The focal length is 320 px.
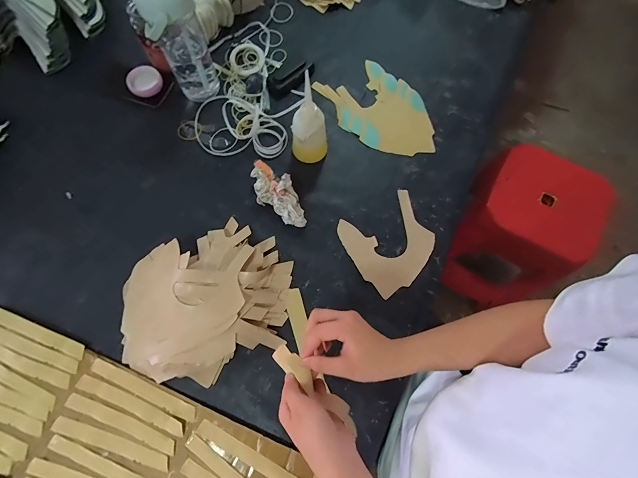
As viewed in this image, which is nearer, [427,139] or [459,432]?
[459,432]

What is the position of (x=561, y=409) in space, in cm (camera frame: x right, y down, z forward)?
(16.6, 11.7, 21.6)

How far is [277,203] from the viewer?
559mm

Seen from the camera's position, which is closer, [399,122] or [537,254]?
[399,122]

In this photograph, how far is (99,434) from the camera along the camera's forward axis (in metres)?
0.45

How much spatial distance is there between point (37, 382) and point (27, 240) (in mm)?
236

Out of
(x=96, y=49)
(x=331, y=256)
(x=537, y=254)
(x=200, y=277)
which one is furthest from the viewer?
(x=537, y=254)

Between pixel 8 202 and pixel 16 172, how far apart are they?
66 millimetres

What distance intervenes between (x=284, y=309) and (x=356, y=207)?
22.7 centimetres

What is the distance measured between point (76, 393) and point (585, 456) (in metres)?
0.60

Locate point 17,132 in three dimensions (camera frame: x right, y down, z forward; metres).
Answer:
(-0.591, -0.208, 0.620)

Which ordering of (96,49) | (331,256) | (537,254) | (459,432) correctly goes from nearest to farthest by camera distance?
(459,432), (331,256), (96,49), (537,254)

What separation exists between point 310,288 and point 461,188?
35.1cm

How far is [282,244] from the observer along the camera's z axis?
0.55 metres

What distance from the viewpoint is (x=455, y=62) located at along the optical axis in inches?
27.75

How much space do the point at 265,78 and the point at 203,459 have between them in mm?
688

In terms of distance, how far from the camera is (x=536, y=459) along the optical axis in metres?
0.21

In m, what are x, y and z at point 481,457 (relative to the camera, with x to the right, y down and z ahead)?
(0.128, 0.172, 0.249)

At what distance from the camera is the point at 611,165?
1.44 meters

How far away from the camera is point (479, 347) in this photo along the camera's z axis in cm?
34.9

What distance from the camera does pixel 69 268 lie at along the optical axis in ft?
1.75

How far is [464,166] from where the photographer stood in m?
0.62

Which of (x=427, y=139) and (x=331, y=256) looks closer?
(x=331, y=256)
